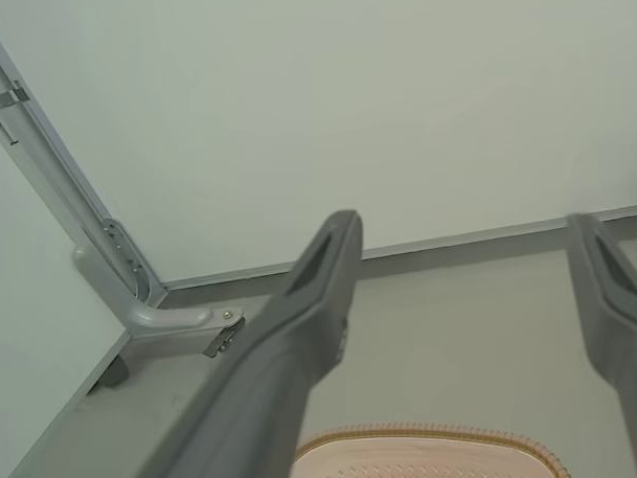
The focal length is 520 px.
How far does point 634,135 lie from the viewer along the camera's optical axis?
0.648 metres

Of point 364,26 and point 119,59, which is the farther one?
point 119,59

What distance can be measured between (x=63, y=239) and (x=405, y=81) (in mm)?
573

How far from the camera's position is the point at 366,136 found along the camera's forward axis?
778 mm

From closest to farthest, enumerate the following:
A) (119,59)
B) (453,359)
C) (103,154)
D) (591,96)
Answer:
(591,96) < (453,359) < (119,59) < (103,154)

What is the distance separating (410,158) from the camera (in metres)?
0.778

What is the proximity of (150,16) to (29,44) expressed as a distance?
210 millimetres

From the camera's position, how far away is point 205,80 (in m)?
0.799

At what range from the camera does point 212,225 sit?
96.6 centimetres

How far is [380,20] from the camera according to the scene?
0.669 metres

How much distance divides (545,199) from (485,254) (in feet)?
0.551

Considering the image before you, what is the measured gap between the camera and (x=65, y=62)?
84.9cm

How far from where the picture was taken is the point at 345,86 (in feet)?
2.430

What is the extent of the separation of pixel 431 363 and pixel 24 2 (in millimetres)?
781

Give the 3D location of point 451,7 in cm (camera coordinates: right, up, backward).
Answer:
(17.0, 30.4, -63.1)

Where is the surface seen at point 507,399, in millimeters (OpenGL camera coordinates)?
(237, -205, -635)

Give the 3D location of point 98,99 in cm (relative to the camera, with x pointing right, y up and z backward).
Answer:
(-33.4, 21.8, -87.3)

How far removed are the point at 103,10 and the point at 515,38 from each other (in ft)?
1.912

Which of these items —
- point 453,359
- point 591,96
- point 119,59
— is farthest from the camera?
point 119,59

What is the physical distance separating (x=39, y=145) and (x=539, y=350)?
81.7 centimetres

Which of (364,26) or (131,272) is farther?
(131,272)

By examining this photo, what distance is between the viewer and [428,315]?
0.819 meters

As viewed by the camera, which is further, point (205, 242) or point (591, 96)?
point (205, 242)
